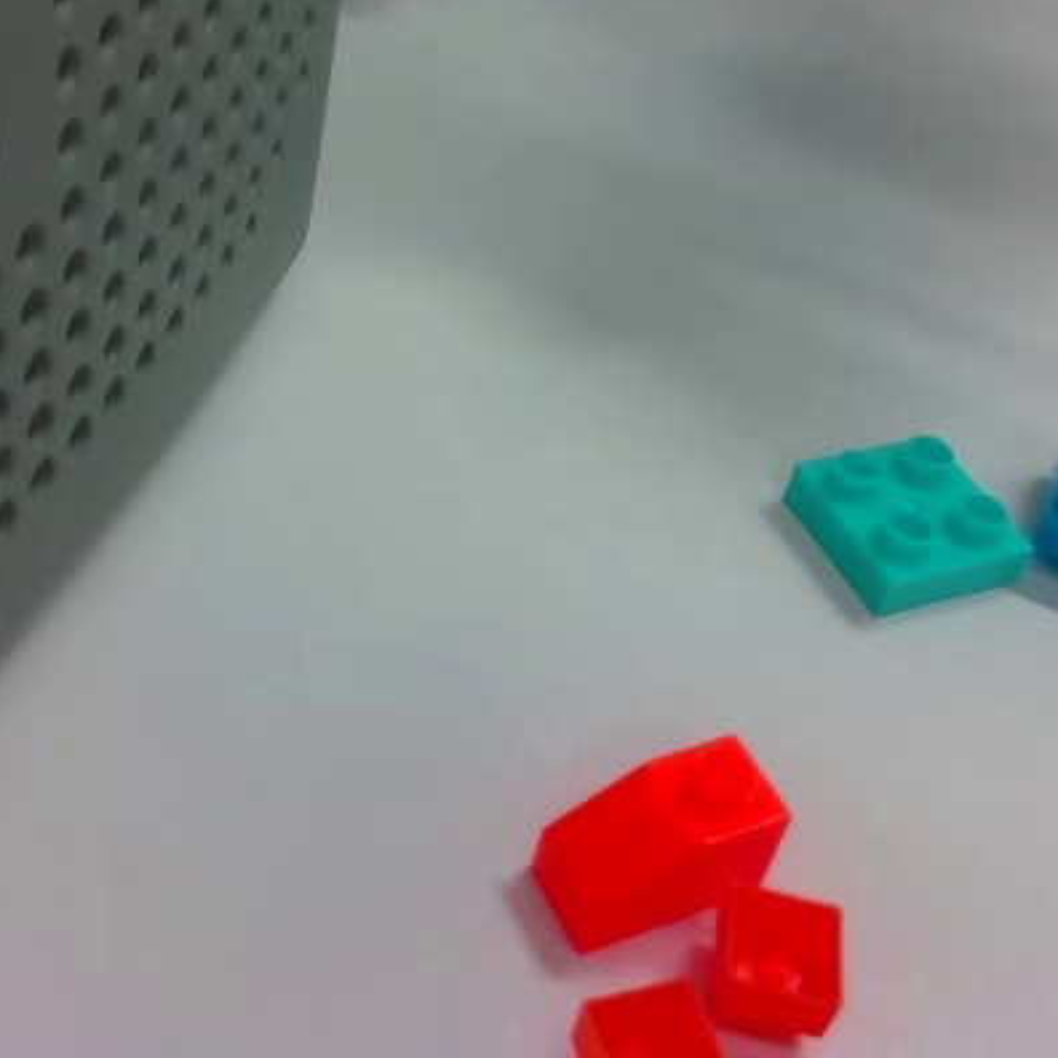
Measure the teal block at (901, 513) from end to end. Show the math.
Actual size ≈ 3.2 cm
Endpoints: (851, 450), (965, 595)
Apparent size = sqrt((965 - 851)^2 + (595 - 450)^2) = 184 px
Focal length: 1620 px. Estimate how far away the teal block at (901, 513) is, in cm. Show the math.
Distance from the camera = focal length * actual size / apparent size = 1620 * 3.2 / 184 = 28.2 cm
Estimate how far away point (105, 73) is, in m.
0.21
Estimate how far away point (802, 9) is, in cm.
46.1
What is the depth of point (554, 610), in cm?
27.9
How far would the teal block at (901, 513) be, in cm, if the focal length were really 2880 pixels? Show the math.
Distance from the camera = focal length * actual size / apparent size = 2880 * 3.2 / 184 = 50.1 cm
